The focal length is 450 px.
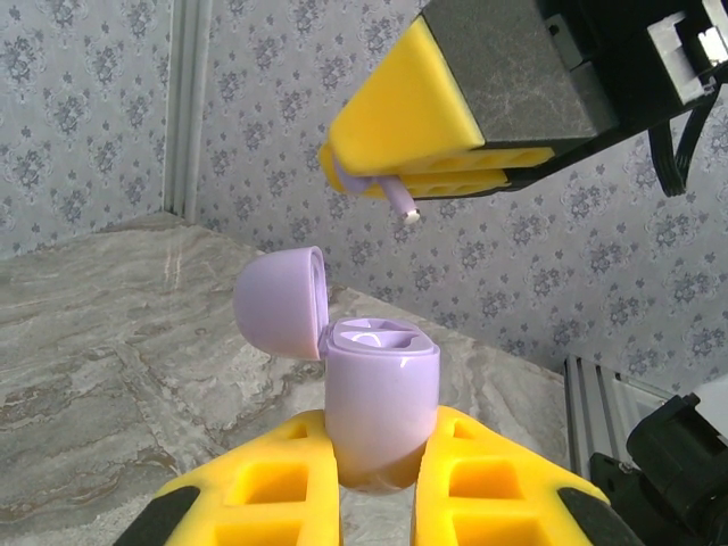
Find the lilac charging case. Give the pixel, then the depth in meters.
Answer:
[381, 393], 0.071 meters

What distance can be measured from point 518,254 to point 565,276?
0.238 ft

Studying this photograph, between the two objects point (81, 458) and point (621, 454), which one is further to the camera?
point (621, 454)

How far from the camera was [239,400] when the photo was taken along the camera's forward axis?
0.445 metres

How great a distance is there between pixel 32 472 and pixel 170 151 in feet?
1.894

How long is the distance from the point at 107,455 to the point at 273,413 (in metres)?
0.146

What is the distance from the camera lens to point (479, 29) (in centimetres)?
10.0

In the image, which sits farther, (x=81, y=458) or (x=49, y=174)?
(x=49, y=174)

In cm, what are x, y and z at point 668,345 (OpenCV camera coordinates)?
(42.6, 10.0, 61.3)

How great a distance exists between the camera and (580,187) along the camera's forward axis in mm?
581

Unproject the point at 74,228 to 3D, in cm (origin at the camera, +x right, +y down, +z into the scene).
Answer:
(-41.9, -6.6, 64.5)

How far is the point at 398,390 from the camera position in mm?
72

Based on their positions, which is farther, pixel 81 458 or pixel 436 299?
pixel 436 299

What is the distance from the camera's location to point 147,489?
0.343 m

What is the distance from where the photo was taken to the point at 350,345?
0.075m

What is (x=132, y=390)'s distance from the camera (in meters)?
0.420

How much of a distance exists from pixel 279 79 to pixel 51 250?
1.327 feet

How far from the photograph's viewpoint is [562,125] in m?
0.106
